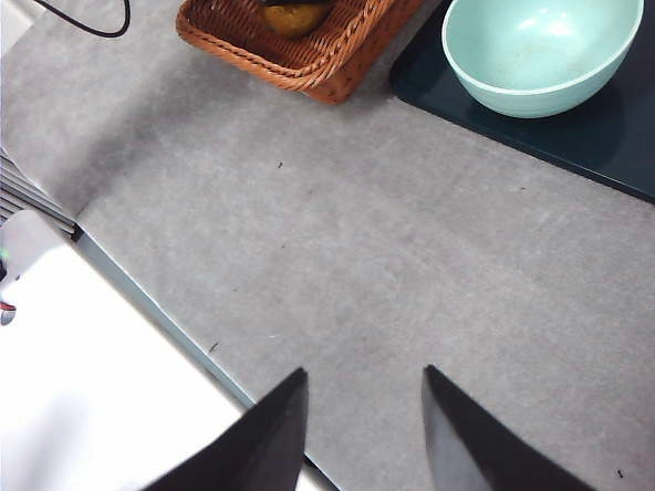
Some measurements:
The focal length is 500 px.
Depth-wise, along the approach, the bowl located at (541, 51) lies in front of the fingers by 30.1 centimeters.
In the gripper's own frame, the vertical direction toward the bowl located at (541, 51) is up.
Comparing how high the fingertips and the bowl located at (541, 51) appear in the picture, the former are lower.
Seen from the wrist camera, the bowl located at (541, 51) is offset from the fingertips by 13.3 centimeters right.
